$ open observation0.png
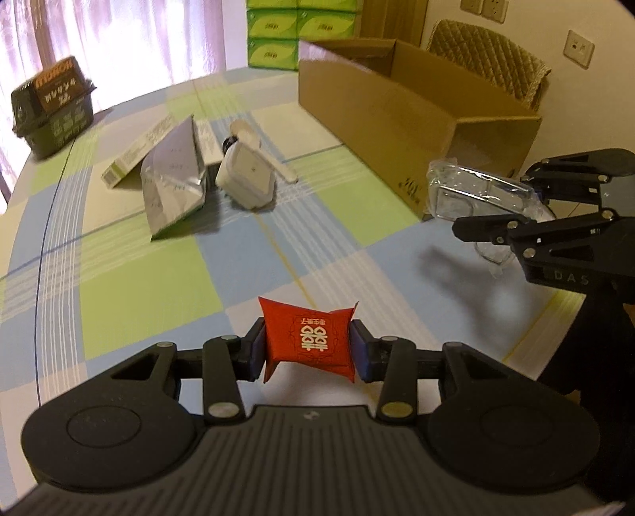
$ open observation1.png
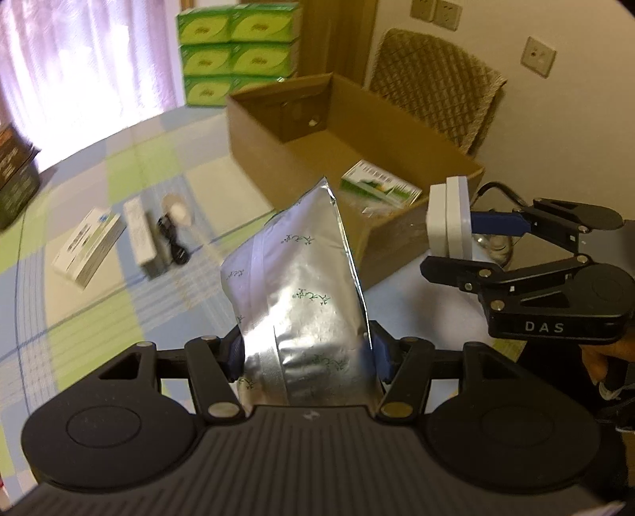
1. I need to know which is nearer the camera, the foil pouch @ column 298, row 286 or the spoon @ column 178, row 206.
The foil pouch
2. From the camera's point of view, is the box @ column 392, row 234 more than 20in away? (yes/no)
No
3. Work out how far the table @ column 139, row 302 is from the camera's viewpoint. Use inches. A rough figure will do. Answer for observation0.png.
Roughly 9in
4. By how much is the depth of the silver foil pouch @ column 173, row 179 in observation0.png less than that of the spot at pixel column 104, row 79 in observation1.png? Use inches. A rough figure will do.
26in
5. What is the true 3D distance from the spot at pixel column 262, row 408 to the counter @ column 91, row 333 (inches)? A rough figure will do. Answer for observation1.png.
Roughly 14in
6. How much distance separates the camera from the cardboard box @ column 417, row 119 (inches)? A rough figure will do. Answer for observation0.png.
Roughly 10in
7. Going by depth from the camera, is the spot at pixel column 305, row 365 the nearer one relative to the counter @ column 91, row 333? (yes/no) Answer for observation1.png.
Yes
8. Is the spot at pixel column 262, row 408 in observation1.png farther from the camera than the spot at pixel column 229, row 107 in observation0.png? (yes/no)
No
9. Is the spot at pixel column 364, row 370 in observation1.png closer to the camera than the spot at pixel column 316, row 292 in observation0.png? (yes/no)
Yes
